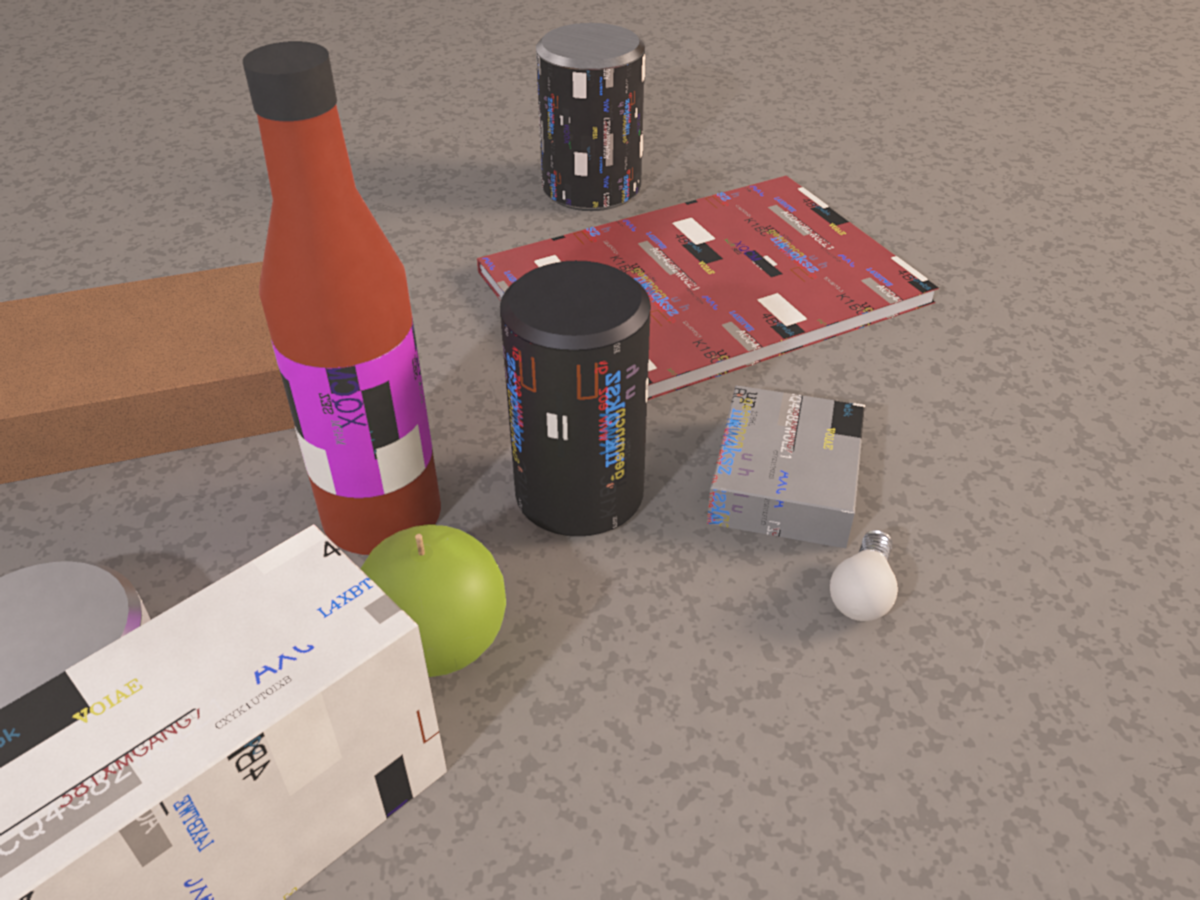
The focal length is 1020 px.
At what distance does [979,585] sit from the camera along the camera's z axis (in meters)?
0.482

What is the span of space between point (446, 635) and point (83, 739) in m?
0.137

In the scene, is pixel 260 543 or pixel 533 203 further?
pixel 533 203

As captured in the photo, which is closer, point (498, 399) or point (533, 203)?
point (498, 399)

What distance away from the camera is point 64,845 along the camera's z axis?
11.37 inches

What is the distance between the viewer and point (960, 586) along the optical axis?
0.481 m

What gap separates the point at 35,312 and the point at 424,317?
0.218 metres

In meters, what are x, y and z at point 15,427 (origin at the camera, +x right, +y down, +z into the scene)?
(-0.293, -0.011, 0.514)

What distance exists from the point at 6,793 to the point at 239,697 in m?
0.068

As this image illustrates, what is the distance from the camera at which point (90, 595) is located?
0.434 meters

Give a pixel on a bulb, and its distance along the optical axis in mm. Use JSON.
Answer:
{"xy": [865, 580], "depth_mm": 448}

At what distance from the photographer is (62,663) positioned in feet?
1.339

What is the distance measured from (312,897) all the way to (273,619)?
0.110 metres

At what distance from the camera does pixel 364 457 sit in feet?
1.488

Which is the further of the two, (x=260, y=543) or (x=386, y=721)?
(x=260, y=543)

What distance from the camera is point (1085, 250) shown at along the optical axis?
699 mm

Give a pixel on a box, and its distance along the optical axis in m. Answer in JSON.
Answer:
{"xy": [788, 466], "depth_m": 0.504}

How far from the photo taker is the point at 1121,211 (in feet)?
2.421

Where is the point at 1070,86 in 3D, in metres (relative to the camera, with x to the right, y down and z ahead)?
(0.413, -0.319, 0.898)
